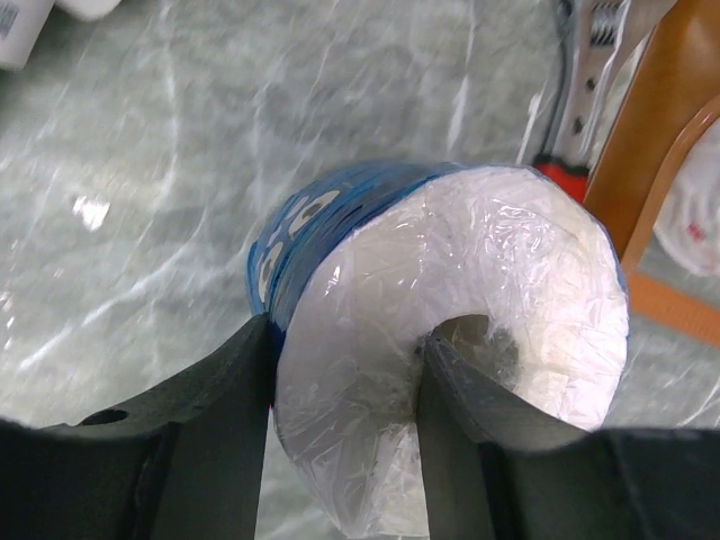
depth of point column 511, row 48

229 mm

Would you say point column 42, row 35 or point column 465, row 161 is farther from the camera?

point column 465, row 161

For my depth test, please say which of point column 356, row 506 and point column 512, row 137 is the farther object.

point column 512, row 137

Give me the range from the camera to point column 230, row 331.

218 mm

